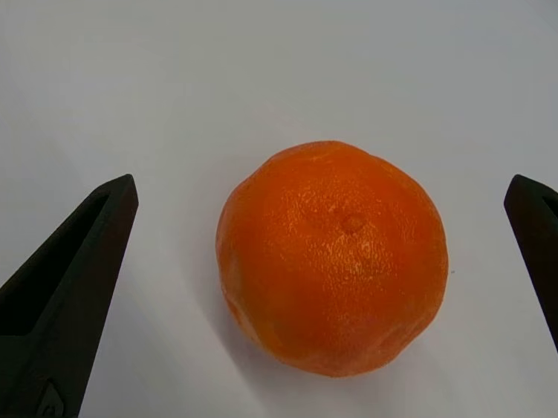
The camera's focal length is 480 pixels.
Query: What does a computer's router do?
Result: Directs data between networks
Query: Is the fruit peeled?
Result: No, it isn't
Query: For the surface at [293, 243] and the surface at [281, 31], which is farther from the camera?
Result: The surface at [281, 31] is the more distant one.
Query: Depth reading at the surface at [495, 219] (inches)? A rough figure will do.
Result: Around 9 inches.
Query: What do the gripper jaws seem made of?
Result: Dark plastic
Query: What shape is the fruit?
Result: Round, slightly flattened
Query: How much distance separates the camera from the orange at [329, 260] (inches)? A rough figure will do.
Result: About 5 inches from the camera.
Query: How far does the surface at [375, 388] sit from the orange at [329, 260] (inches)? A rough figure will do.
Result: My estimate is 3 inches.
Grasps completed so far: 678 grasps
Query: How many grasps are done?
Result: 678 grasps have been completed so far.
